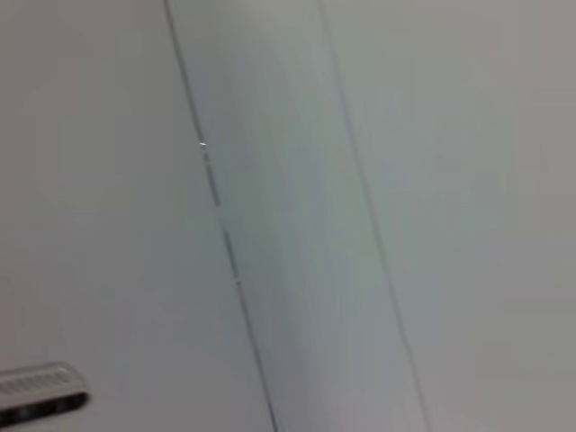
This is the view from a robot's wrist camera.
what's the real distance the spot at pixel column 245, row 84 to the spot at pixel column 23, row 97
27.2 centimeters
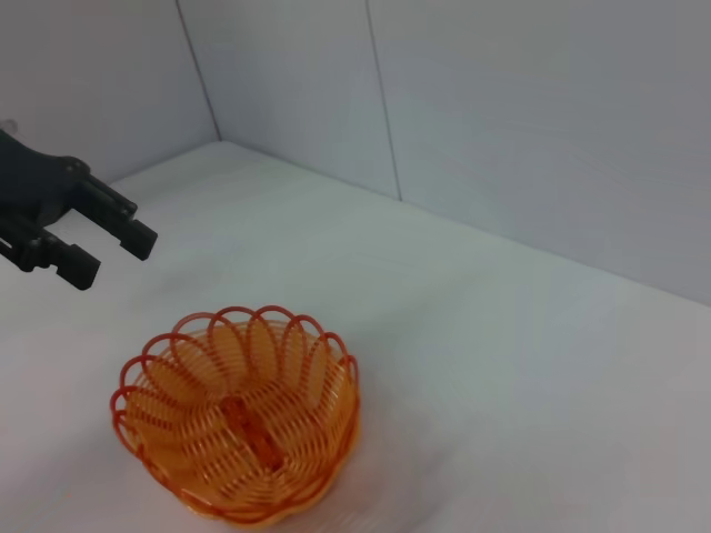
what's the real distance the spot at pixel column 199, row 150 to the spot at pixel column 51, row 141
18.5 centimeters
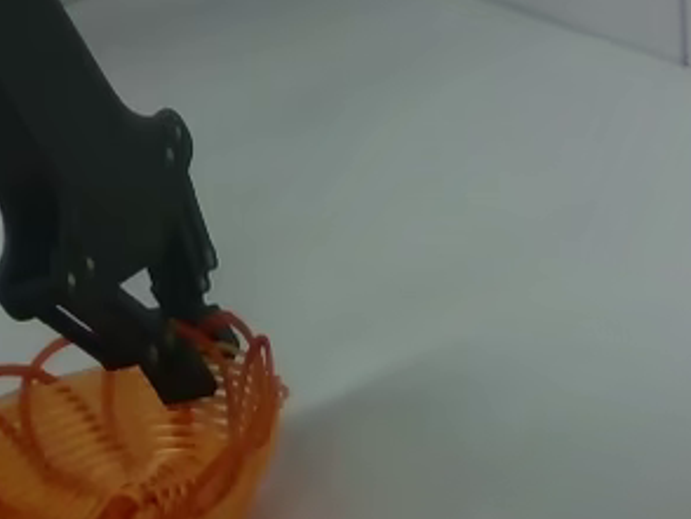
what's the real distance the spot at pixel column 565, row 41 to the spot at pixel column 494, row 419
29.7 centimeters
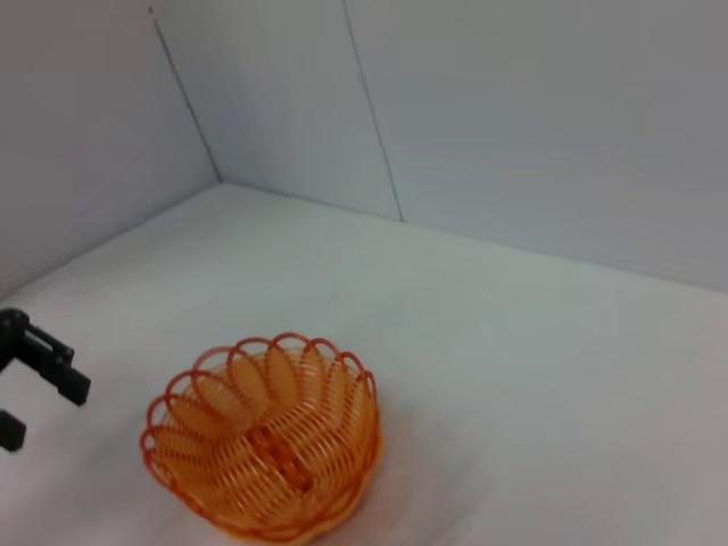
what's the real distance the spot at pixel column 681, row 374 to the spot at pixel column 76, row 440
43.0 centimeters
